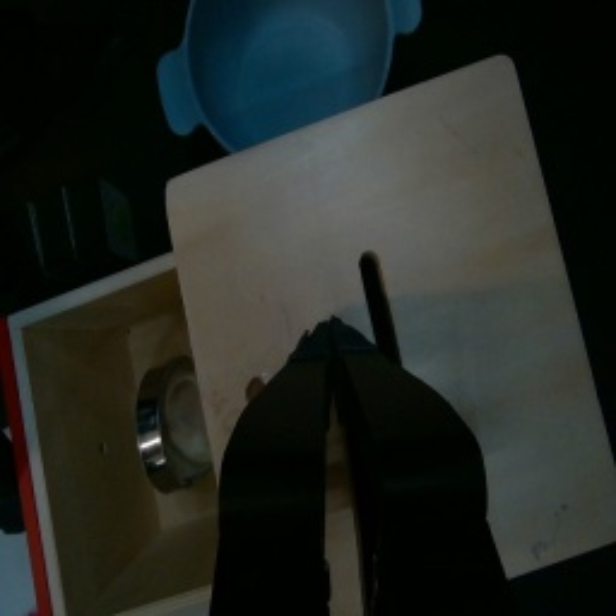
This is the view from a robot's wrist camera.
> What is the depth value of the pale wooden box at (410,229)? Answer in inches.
5.3 in
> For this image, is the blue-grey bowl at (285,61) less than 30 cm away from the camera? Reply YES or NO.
YES
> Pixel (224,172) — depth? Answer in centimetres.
13.8 cm
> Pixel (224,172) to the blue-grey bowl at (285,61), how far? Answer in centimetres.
13.7 cm
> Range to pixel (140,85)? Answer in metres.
0.247 m
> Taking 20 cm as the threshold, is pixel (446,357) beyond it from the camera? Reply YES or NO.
NO
